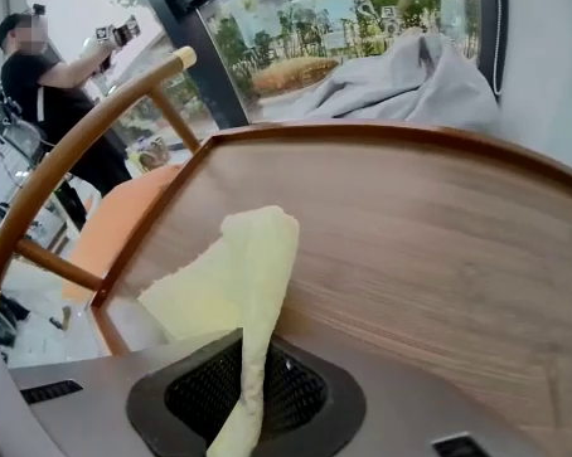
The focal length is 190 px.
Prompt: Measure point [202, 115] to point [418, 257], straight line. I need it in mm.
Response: 1472 millimetres

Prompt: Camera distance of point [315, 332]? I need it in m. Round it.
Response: 0.10 metres

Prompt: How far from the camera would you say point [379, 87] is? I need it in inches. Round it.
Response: 15 inches

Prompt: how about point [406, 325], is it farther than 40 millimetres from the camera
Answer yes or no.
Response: Yes

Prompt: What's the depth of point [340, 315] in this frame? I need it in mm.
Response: 100 millimetres

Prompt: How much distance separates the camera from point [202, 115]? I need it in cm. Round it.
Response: 114 centimetres

